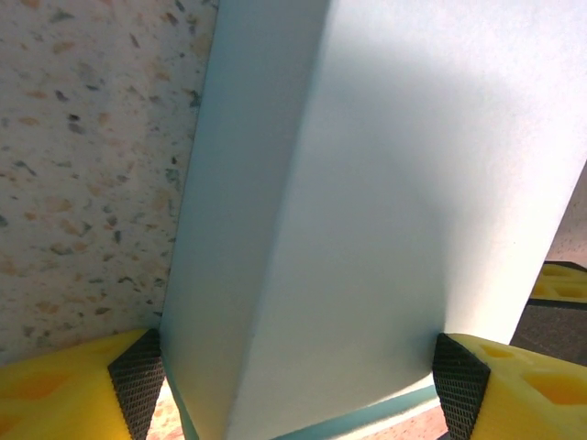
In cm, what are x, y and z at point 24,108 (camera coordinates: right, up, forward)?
(-4.8, 2.0, 6.3)

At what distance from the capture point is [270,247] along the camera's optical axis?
0.199 feet

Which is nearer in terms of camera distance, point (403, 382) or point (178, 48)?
point (178, 48)

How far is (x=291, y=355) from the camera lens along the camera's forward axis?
0.071 m

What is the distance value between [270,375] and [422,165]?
51 mm

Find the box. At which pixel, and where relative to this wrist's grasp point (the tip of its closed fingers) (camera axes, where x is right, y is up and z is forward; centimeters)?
[367, 182], offset (1.2, 4.1, -2.8)

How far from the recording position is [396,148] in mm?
67

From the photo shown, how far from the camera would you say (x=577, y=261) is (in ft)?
0.943

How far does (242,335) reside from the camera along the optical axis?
6.6 centimetres

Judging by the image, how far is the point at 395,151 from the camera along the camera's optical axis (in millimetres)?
67

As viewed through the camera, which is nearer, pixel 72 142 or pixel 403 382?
pixel 72 142

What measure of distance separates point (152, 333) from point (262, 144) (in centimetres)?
5.8

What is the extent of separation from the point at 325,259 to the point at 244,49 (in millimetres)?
42

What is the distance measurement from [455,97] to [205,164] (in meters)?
0.052

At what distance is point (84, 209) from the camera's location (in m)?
0.074

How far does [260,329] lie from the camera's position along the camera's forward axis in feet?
0.212

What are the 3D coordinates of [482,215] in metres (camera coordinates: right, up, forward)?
(0.047, 0.001, 0.088)

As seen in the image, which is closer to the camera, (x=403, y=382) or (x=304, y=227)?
(x=304, y=227)
